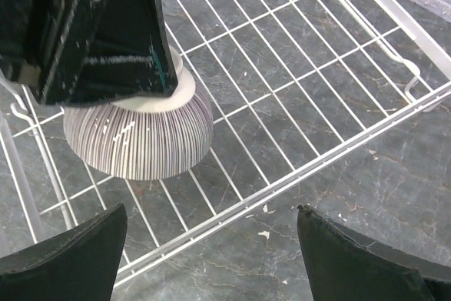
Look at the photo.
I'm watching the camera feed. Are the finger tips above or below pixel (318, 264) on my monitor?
Above

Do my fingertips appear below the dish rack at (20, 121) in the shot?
Yes

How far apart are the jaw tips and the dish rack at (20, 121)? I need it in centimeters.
Around 29.2 cm

